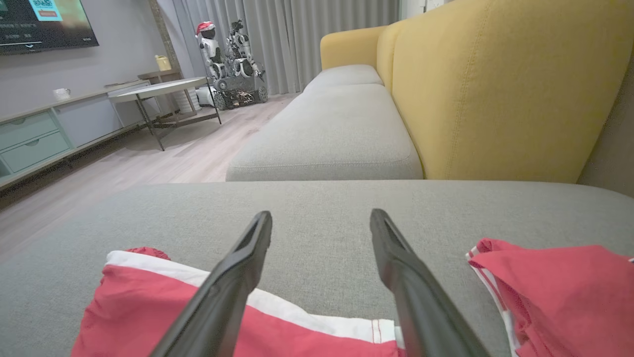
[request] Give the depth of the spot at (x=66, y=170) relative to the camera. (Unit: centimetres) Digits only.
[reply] 192.8
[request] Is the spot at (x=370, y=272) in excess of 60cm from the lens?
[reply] no
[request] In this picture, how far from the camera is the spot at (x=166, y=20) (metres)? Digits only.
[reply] 3.059
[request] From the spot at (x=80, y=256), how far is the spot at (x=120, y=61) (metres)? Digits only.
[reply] 3.186
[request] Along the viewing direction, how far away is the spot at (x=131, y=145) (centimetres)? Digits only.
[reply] 229.5
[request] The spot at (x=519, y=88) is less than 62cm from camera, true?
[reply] yes
